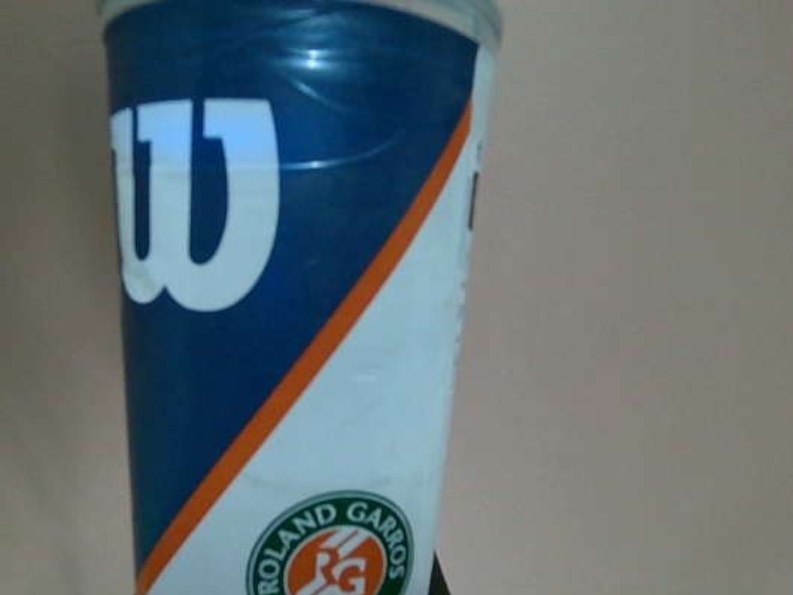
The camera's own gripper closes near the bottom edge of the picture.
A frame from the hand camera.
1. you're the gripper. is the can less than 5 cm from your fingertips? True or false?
false
